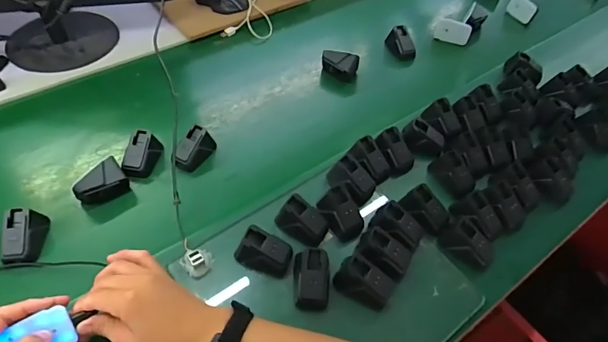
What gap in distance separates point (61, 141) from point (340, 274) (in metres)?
0.507

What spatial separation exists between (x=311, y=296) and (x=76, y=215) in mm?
346

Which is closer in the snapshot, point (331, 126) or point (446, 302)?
point (446, 302)

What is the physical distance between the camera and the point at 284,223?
0.536 meters

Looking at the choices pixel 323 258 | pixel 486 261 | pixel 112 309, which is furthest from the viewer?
pixel 486 261

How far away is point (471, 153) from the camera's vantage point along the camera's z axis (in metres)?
0.625

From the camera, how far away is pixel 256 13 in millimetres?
858

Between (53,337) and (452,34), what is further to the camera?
(452,34)

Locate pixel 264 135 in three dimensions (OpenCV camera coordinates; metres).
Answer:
(-0.065, -0.059, 0.679)

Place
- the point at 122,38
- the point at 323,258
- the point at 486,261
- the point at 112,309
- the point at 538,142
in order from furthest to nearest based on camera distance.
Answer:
the point at 122,38 → the point at 538,142 → the point at 486,261 → the point at 323,258 → the point at 112,309

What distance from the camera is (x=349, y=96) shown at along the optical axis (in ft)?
2.472

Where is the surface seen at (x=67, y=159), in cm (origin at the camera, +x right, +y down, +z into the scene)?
(-37.3, -1.9, 64.5)

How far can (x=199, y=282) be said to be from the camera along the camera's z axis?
504 millimetres

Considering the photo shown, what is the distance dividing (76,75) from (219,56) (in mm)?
256

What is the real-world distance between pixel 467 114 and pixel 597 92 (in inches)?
11.06

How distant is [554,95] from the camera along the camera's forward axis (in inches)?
27.82

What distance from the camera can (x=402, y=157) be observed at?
0.618 meters

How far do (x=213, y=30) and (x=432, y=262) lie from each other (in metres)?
0.610

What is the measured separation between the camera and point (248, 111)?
2.378 feet

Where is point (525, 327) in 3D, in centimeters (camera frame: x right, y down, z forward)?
(34.7, 24.4, 64.2)

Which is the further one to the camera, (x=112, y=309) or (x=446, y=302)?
(x=446, y=302)

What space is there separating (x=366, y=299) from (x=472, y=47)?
0.606 meters

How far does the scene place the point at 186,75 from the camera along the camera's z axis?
771 mm
